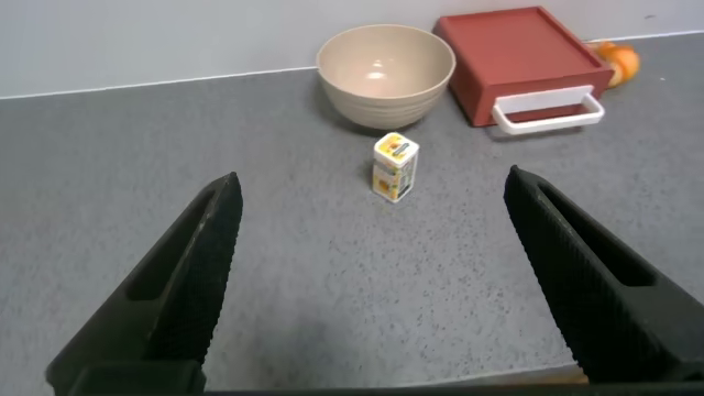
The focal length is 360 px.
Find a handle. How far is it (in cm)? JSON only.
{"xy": [524, 102], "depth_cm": 51.8}
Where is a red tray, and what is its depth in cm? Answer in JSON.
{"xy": [521, 55], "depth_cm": 54.5}
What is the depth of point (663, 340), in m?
0.06
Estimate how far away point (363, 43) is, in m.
0.58
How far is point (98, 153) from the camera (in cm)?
55.0
